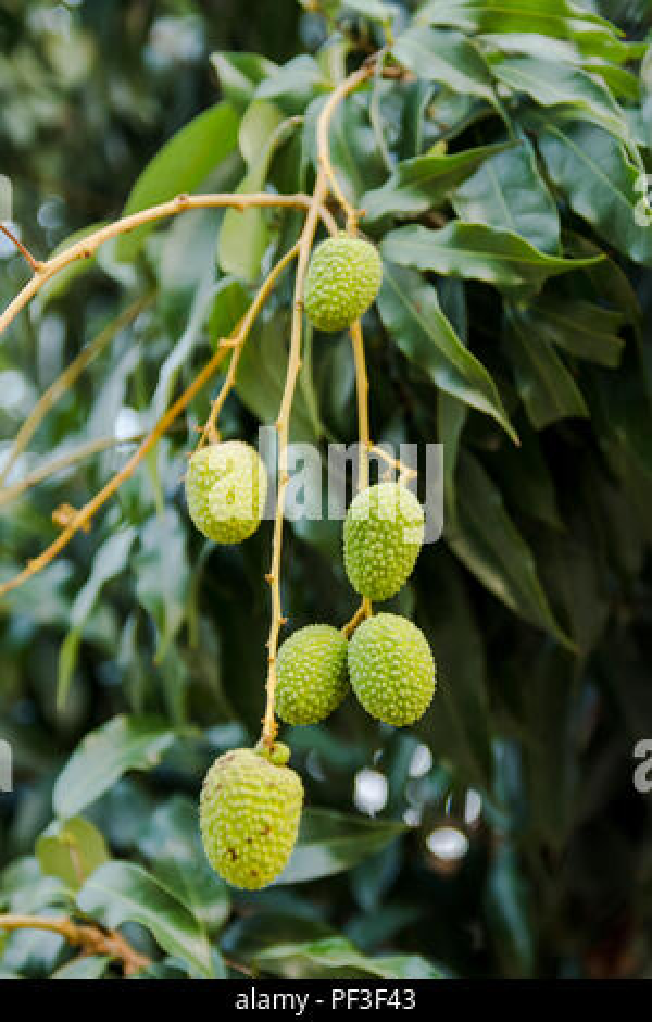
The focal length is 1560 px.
Query: Would a 0.04 metres slot accommodate the cluster of lychees at (x=311, y=653) widthwise? Write 1 for yes and 0 for no.
Result: 0
Query: For a 0.05 metres opening, is the green lychee fruit at (x=251, y=816) narrow enough? Write 1 for yes and 0 for no.
Result: 1
Query: How much distance lies between the cluster of lychees at (x=311, y=653) and the green lychee fruit at (x=251, y=816), point to point?
Result: about 0.042 metres
Query: What's the overall length of the thin branch at (x=294, y=375)?
Result: about 0.168 metres
Query: What's your best estimate of how long the cluster of lychees at (x=311, y=653) is?
Result: about 0.146 metres
Query: The green lychee fruit at (x=251, y=816) — real length?
Result: about 0.030 metres
